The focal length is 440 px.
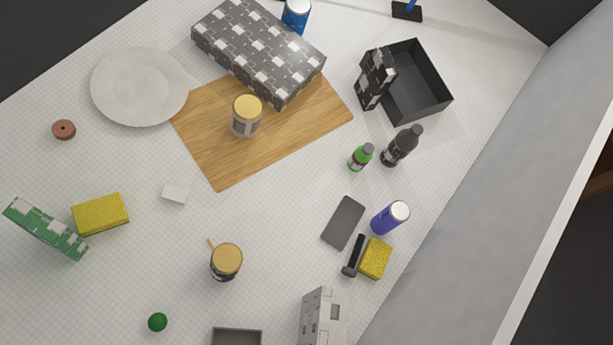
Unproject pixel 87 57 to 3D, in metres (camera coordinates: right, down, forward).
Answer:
(-0.565, -0.297, 1.142)

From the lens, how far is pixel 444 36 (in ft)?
4.745

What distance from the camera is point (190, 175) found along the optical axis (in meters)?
1.085

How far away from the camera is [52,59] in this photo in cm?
184.0

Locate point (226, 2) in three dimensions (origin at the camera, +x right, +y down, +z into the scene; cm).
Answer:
(-22.2, -46.9, 122.3)

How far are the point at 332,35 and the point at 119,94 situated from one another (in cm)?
63.5

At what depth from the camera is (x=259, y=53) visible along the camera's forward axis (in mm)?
1184

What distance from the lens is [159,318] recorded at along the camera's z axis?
0.918 metres

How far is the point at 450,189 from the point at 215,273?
0.685 metres

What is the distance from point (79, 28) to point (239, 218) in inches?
54.79

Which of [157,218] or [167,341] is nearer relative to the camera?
[167,341]

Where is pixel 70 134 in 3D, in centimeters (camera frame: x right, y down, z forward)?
(-55.4, -8.9, 103.8)

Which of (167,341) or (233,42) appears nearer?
(167,341)

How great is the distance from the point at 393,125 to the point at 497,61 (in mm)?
481

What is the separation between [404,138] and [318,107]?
0.272 metres

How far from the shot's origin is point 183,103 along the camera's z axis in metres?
1.133

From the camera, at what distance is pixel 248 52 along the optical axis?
3.866ft

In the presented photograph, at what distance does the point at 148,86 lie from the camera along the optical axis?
1142mm

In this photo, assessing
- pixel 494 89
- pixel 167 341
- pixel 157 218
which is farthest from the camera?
pixel 494 89

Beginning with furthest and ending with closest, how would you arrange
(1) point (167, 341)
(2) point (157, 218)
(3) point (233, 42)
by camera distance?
(3) point (233, 42)
(2) point (157, 218)
(1) point (167, 341)

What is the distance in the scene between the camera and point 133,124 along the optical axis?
1082mm

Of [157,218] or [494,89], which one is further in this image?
[494,89]

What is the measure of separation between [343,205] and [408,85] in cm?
45.5
